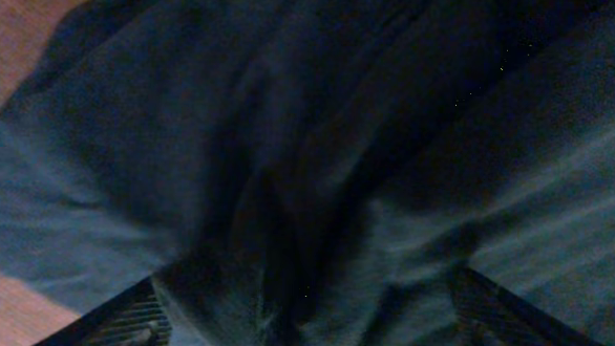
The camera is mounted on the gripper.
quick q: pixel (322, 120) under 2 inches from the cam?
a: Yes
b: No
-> b: No
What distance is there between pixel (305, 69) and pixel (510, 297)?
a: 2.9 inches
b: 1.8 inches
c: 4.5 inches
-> a: 2.9 inches
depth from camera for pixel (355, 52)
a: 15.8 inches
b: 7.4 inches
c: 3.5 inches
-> c: 3.5 inches
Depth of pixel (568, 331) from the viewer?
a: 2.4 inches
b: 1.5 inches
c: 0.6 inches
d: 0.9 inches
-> a: 2.4 inches
